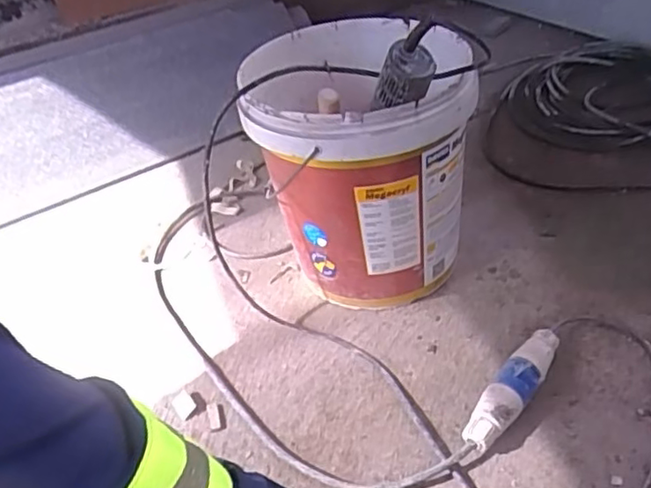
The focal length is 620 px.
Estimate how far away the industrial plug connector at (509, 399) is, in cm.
75.6
